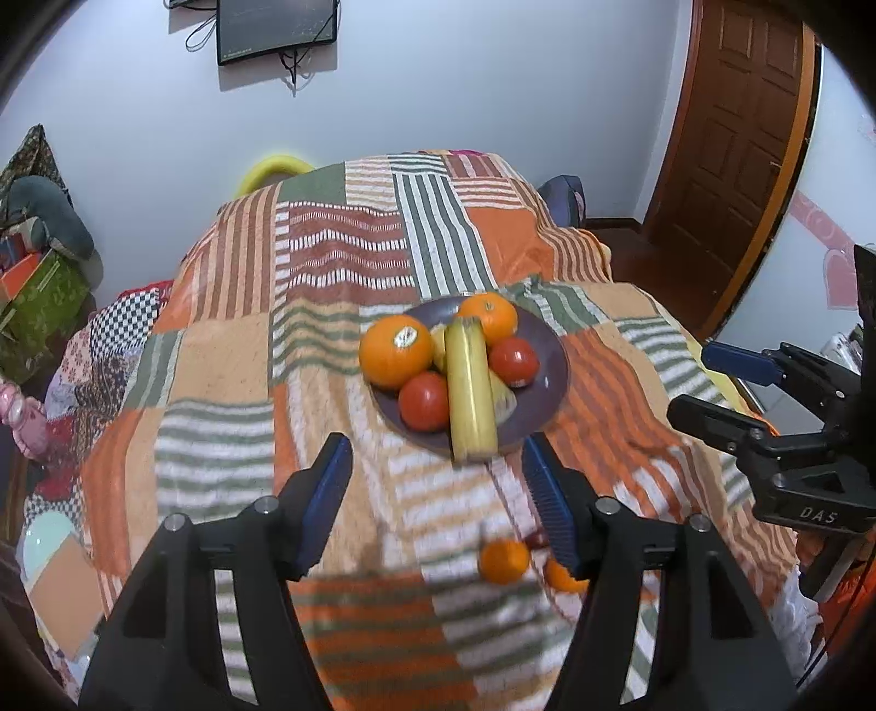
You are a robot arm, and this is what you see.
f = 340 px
Operator: If the dark purple plate near <540, 401> were picked up and set down at the tangerine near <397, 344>, which way would it have moved across the image: left or right?
A. left B. right
Robot: A
Operator: Does the tangerine measure wider than 100mm?
A. No B. Yes
Robot: A
Operator: The spot occupied by the red tomato near <424, 403> is where the tangerine near <397, 344> needs to end up; what move in the camera's left/right, up/down and forward/back directions gets it there?
A. right: 23mm, up: 47mm and back: 14mm B. right: 23mm, down: 47mm and back: 14mm C. left: 23mm, up: 47mm and back: 14mm D. left: 23mm, down: 47mm and back: 14mm
Robot: B
